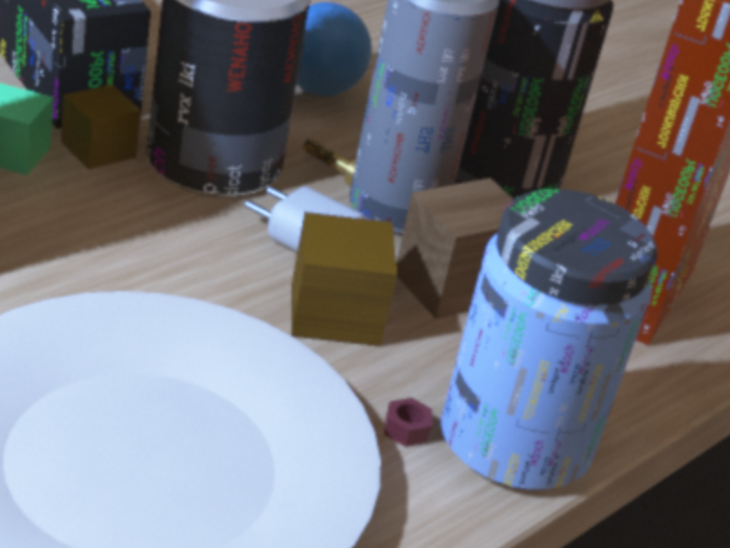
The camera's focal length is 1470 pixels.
the block seen at (x=448, y=243)/the ball seen at (x=334, y=50) farther from lens	The ball.
camera range to the can seen at (x=421, y=88)	0.72 m.
range to point (x=701, y=130)	0.66 m.
nearer item, point (x=217, y=131) vs point (x=528, y=195)	Point (x=528, y=195).
estimated depth of point (x=534, y=283)	0.57 m.
distance from the can seen at (x=421, y=88) to the block seen at (x=448, y=243)	0.08 m.
est. distance the ball seen at (x=334, y=50) to point (x=534, y=283)	0.31 m.
nearer the camera, point (x=91, y=343) or point (x=501, y=119)	Point (x=91, y=343).
